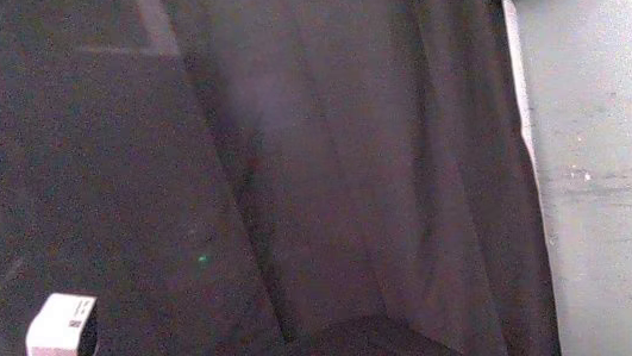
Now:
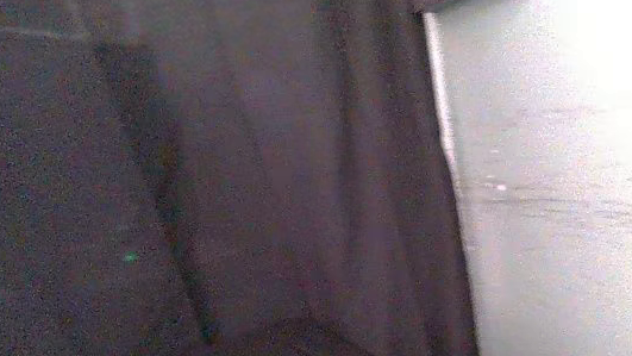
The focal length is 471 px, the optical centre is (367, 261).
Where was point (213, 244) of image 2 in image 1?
[291, 242]
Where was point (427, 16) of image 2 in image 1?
[506, 2]
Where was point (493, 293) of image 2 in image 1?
[575, 287]
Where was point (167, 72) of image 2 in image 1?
[247, 73]
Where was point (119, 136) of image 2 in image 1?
[203, 138]
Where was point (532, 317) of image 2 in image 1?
[621, 312]
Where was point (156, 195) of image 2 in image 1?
[238, 195]
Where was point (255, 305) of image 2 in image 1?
[332, 302]
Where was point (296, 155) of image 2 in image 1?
[372, 150]
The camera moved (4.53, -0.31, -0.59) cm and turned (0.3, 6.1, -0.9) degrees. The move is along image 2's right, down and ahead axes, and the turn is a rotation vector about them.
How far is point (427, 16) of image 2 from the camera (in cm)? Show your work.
Match in image 1: (506, 2)
Lens distortion: small
Corrected for the turn = (506, 2) rotated by (-0.3, -6.1, 0.9) degrees = (457, 13)
Parallax in x = 457 - 427 = 30 px
Pixels from centre = 457 - 367 = 90 px
Depth = (focal length × move right - pixels from centre × move ahead) / parallax = (471 × 4.53 - 90 × (-0.59)) / 30 = (2133.63 - (-53.1)) / 30 = 2186.73 / 30 = 72.9 cm
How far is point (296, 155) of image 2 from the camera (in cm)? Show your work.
Match in image 1: (372, 150)
Lens distortion: small
Corrected for the turn = (372, 150) rotated by (-0.3, -6.1, 0.9) degrees = (323, 152)
Parallax in x = 323 - 296 = 27 px
Pixels from centre = 323 - 367 = -44 px
Depth = (focal length × move right - pixels from centre × move ahead) / parallax = (471 × 4.53 - (-44) × (-0.59)) / 27 = (2133.63 - 25.96) / 27 = 2107.67 / 27 = 78.1 cm
